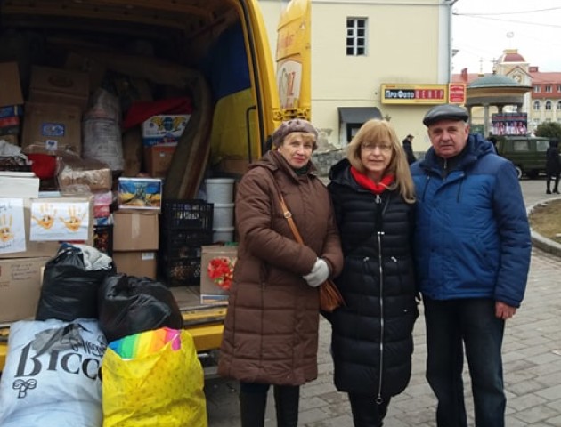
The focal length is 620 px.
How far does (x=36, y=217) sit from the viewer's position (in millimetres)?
3559

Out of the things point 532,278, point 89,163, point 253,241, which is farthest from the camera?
point 532,278

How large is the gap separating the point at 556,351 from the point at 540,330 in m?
0.59

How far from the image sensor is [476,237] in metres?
2.90

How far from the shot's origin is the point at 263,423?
304cm

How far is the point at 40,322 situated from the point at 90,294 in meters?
0.29

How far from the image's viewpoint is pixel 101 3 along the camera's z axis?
496 centimetres

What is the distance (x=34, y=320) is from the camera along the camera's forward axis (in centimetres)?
339

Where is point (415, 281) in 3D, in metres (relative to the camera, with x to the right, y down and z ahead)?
(0.67, 0.34, 3.10)

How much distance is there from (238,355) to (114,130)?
10.3 ft

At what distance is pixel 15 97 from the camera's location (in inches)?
193

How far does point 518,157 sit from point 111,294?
2295 centimetres

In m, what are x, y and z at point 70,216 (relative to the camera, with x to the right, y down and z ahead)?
(-1.24, 0.02, 3.68)

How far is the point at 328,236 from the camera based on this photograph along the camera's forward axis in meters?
2.95

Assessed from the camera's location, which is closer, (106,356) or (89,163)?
(106,356)

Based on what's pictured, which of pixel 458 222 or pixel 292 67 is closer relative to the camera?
pixel 458 222

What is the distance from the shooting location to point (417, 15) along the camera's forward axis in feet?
80.7

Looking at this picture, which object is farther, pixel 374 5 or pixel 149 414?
pixel 374 5

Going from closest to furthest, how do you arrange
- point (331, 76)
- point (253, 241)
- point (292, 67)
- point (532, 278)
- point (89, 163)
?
1. point (253, 241)
2. point (292, 67)
3. point (89, 163)
4. point (532, 278)
5. point (331, 76)

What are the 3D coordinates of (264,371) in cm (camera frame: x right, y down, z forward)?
(-7, 72, 282)

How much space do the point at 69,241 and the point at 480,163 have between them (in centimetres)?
234

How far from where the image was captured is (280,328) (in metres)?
2.85

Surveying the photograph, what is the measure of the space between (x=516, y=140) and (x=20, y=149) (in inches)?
868
